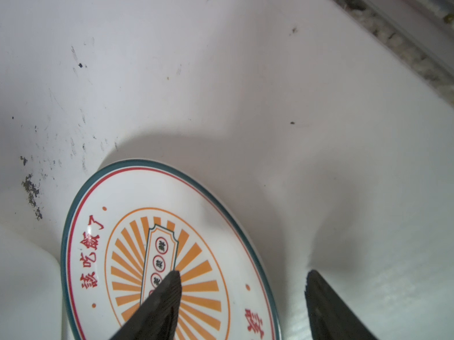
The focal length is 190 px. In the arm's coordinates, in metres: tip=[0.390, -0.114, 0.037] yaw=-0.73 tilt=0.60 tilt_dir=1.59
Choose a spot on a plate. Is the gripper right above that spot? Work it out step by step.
Plate: at (147, 224)
Going straight down, the gripper lands at: (249, 268)
Error right in the picture ≈ -0.079 m
Error up in the picture ≈ 0.013 m
Picture right, in the arm's axes = (cos(yaw), sin(yaw)) = (cos(-0.73), sin(-0.73)) = (0.745, -0.667)
Picture up, in the arm's axes = (-sin(yaw), cos(yaw)) = (0.667, 0.745)
Move = error right × picture right + error up × picture up = -0.079 × (0.745, -0.667) + 0.013 × (0.667, 0.745) = (-0.050, 0.062) m
New position = tip + move = (0.390, -0.114) + (-0.050, 0.062) = (0.340, -0.052) m
Length of the move = √((-0.050)² + 0.062²) = 0.080 m
Lined up (within 0.02 m)? 0.080 ≥ 0.02, so no
